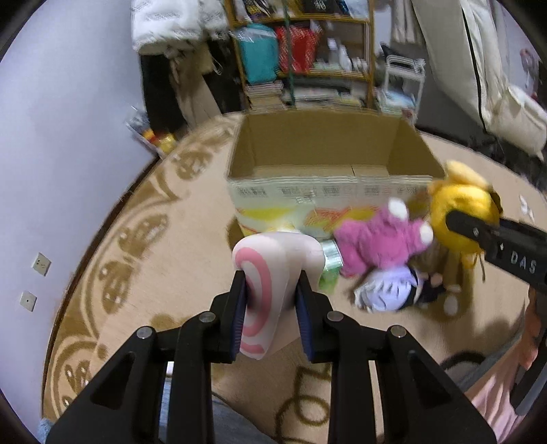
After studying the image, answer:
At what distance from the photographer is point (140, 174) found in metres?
1.09

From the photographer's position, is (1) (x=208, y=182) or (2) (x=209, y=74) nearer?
(1) (x=208, y=182)

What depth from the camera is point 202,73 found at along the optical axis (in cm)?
85.1

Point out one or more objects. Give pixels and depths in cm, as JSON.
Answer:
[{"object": "rug", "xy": [170, 246], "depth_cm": 28.7}, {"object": "swirl cushion", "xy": [274, 274], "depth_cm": 10.2}, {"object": "pink plush", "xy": [379, 242], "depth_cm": 17.2}, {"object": "open cardboard box", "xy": [328, 164], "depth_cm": 33.6}, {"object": "purple-haired doll", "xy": [393, 294], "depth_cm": 16.2}]

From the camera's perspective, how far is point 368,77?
0.80m

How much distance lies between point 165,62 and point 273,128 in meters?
0.90

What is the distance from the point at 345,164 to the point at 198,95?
964 millimetres

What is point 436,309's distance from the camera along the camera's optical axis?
19.1cm

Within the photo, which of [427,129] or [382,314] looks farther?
[427,129]

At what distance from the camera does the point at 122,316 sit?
0.720 ft

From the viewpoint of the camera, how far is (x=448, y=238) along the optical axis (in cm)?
14.5

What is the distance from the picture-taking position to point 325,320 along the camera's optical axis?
73 mm

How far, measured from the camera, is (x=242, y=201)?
204 mm

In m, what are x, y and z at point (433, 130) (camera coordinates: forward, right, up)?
(1.082, 1.188, 0.671)

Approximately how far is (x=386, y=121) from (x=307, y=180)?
0.662 feet

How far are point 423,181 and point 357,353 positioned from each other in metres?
0.19

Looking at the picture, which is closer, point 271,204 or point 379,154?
point 271,204

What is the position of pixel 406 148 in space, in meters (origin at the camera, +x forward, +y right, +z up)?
(0.252, 0.203, 0.111)
